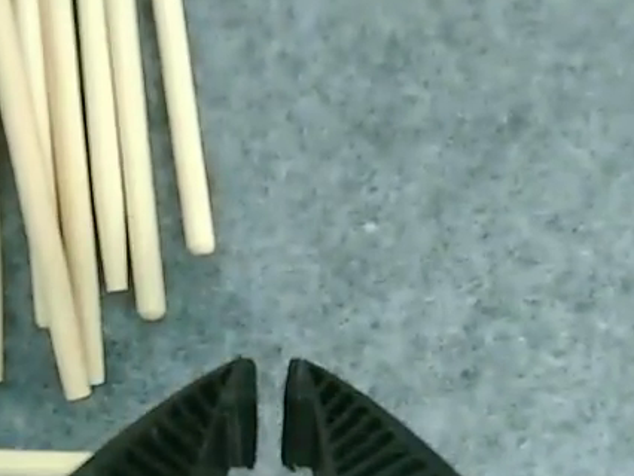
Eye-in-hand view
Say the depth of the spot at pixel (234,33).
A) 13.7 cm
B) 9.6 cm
A
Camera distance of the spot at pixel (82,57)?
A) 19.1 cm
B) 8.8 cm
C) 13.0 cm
C
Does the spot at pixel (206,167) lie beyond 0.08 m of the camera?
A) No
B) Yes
B
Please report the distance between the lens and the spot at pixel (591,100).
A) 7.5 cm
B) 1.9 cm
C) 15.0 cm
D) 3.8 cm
C
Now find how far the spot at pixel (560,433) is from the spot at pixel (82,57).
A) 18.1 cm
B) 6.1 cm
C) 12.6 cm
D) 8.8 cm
C
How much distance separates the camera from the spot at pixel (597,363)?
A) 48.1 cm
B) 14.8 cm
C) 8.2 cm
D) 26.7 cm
B
